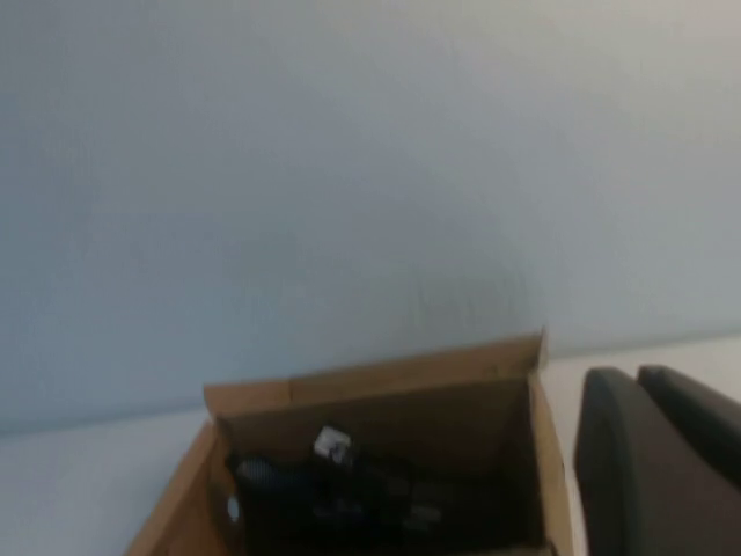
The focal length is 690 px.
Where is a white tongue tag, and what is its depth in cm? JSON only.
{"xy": [332, 440], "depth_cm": 55.2}
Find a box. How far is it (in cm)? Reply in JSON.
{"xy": [464, 410], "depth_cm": 57.5}
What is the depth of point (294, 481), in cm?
58.2
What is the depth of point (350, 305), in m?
0.741
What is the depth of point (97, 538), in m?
0.716
